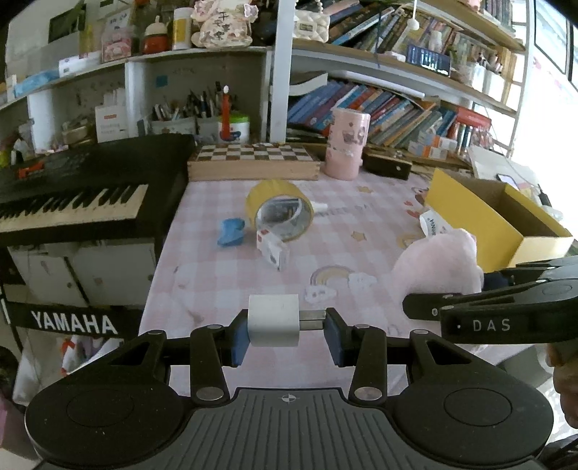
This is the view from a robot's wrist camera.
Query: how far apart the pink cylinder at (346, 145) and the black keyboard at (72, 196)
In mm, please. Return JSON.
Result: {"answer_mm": 619}
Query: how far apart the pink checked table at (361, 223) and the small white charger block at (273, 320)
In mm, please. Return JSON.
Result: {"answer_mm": 351}
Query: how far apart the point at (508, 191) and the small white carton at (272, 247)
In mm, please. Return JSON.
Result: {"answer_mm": 524}
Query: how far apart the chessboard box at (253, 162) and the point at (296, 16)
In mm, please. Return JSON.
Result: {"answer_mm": 402}
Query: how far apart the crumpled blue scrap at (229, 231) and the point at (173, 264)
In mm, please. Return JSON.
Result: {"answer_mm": 89}
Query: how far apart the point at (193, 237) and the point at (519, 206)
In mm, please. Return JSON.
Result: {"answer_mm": 626}
